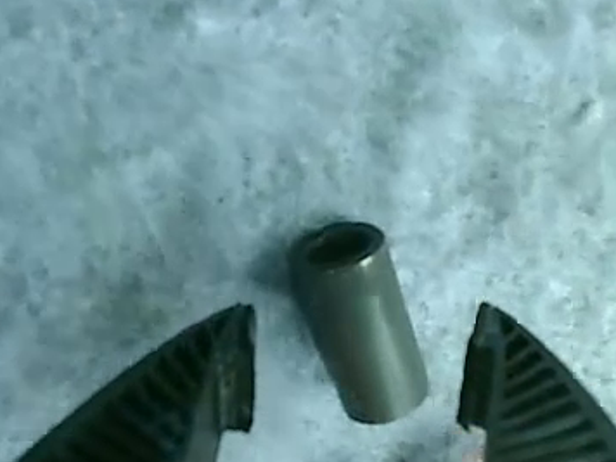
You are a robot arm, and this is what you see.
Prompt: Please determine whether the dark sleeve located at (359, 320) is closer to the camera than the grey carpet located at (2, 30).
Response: Nope.

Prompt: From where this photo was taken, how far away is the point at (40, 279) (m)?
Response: Approximately 0.134 m.

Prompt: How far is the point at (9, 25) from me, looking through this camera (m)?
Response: Around 0.118 m.

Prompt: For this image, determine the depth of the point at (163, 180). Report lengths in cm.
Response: Roughly 13.4 cm.

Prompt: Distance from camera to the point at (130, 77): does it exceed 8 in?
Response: Nope.

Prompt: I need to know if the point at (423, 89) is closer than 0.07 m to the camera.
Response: Nope.

